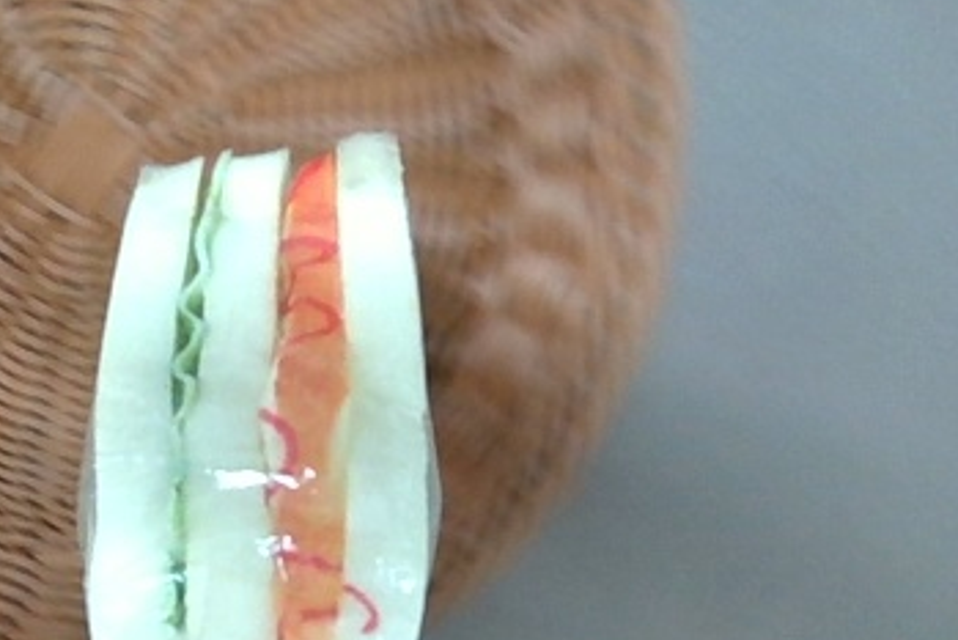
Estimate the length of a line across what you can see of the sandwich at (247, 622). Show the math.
Real size ≈ 4.5 cm
Opposite edges: (89, 622), (421, 622)
Apparent size = 421 - 89 = 332 px
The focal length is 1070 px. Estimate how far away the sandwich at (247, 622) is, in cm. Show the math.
Distance from the camera = focal length * real size / apparent size = 1070 * 4.5 / 332 = 14.5 cm
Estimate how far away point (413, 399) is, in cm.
15.7
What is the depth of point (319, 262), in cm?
17.1
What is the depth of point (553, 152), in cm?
25.5
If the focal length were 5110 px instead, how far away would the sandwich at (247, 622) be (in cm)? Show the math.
Distance from the camera = focal length * real size / apparent size = 5110 * 4.5 / 332 = 69.3 cm
